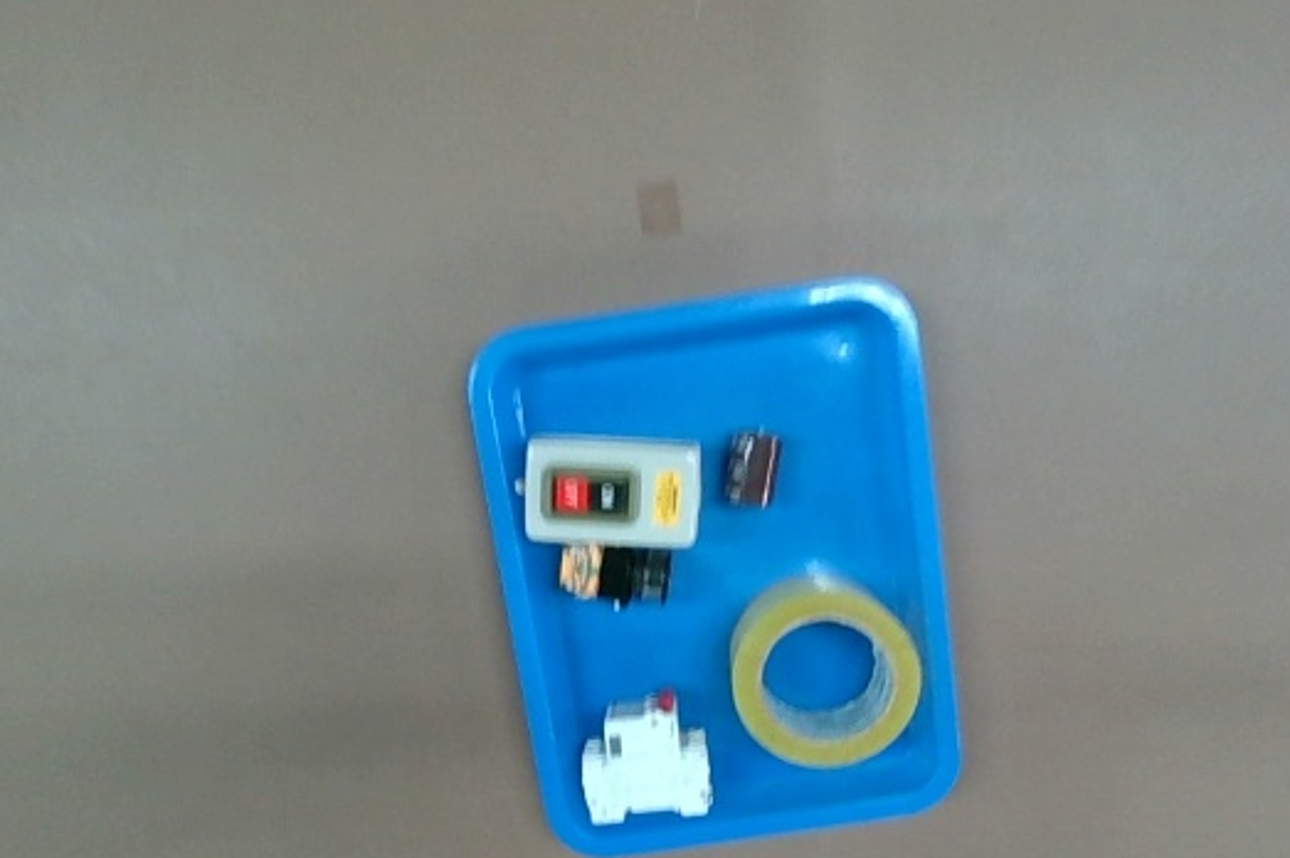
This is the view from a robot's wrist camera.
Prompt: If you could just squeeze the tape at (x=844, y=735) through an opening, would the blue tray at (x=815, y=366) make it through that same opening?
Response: No.

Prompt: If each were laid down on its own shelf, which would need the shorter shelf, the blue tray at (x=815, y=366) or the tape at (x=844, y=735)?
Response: The tape.

